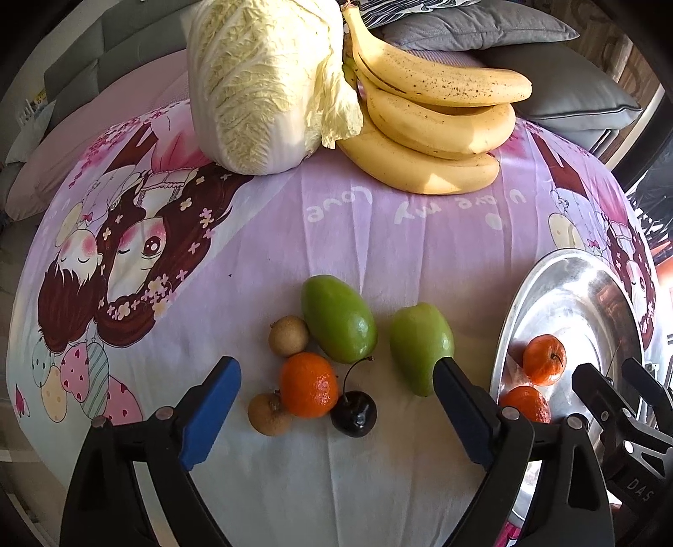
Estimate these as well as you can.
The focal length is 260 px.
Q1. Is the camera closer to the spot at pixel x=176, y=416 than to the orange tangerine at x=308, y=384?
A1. yep

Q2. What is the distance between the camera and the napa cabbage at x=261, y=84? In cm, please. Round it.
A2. 10

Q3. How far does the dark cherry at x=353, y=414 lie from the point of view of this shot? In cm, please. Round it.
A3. 13

